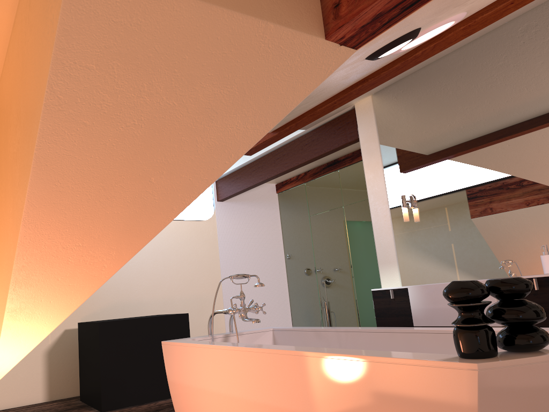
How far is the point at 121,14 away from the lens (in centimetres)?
108

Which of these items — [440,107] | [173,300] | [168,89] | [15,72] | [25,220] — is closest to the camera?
[168,89]

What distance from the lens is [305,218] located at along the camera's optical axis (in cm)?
654

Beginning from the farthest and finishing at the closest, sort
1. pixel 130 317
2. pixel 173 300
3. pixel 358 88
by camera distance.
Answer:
pixel 173 300 > pixel 130 317 > pixel 358 88

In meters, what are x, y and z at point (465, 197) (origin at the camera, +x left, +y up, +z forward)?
(-1.35, 0.20, 3.37)

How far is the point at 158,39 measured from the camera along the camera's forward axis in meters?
1.16

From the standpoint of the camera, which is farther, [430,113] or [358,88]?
[430,113]

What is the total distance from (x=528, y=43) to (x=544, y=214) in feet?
3.65

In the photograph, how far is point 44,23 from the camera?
118cm

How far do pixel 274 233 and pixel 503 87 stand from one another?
418 cm

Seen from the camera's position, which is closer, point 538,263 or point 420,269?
point 538,263

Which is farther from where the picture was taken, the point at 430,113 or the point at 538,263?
the point at 430,113

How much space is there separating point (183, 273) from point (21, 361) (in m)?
1.99

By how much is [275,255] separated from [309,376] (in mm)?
5130

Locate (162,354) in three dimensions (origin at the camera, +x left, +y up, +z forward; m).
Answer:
(1.07, -1.24, 4.53)

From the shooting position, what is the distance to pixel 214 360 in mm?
2318

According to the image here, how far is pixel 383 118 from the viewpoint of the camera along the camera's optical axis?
4.03 meters

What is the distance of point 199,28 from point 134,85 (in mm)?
222

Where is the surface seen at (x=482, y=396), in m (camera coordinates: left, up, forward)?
(-0.52, -0.43, 1.18)

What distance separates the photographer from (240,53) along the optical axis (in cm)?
127

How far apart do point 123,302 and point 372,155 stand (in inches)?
130

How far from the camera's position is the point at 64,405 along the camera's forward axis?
4.64 meters

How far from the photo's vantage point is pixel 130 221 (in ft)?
5.34
